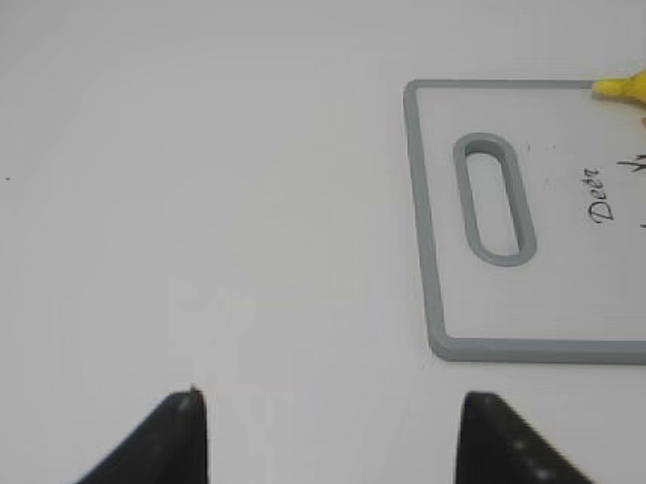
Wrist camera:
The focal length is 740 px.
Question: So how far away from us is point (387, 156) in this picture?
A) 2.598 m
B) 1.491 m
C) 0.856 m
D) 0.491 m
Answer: D) 0.491 m

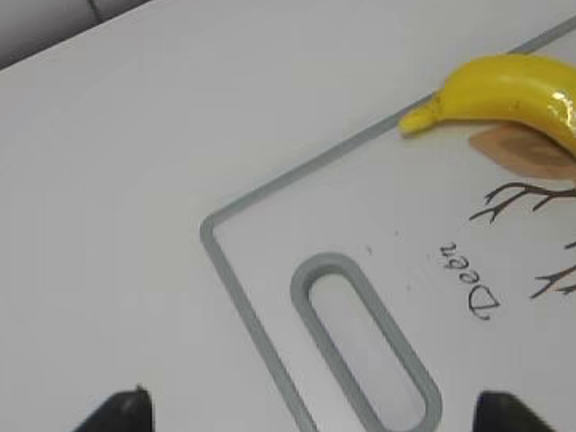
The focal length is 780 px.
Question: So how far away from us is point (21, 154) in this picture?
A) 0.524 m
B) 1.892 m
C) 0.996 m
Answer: A) 0.524 m

